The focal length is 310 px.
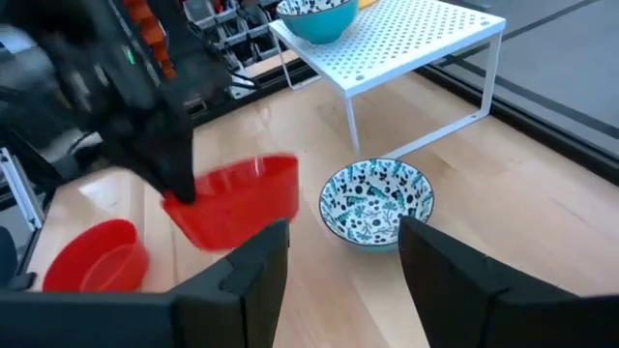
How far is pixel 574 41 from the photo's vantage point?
2048mm

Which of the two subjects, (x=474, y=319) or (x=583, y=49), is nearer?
(x=474, y=319)

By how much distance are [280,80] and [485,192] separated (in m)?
0.461

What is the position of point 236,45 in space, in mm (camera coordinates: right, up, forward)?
(-529, 923, 2208)

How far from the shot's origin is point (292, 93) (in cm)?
65.0

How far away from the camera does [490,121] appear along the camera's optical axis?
448 mm

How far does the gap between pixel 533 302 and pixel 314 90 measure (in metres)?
0.620

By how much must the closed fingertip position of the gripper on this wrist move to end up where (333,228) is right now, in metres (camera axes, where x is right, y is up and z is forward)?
(0.012, -0.035, 0.211)

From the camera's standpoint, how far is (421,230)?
92mm

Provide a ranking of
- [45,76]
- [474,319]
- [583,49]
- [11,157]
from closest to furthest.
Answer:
[474,319]
[45,76]
[11,157]
[583,49]

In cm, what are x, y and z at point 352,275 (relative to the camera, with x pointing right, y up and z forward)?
(4.4, -10.6, 33.3)

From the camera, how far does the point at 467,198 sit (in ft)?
1.199

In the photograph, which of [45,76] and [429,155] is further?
[429,155]

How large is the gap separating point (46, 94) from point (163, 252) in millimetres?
278

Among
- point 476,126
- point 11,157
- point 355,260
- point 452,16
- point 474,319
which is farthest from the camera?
point 11,157

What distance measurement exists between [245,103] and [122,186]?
0.283 meters

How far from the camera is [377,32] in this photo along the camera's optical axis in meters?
0.427

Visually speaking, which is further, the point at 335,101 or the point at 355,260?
the point at 335,101

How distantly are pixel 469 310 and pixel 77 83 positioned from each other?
0.252 m

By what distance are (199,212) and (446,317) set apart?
201mm

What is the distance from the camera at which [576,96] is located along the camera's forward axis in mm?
1683

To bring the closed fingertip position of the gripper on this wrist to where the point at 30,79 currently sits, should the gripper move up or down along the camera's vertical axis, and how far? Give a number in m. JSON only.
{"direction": "up", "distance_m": 0.077}

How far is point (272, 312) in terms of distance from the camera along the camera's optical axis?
8.1 cm

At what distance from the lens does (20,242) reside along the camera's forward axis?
1.701 ft

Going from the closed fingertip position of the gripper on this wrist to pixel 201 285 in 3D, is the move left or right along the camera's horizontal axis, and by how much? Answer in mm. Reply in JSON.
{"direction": "left", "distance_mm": 32}

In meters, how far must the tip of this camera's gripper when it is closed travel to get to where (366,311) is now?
0.228

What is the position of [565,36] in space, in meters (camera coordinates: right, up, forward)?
(1.740, 0.959, 2.121)
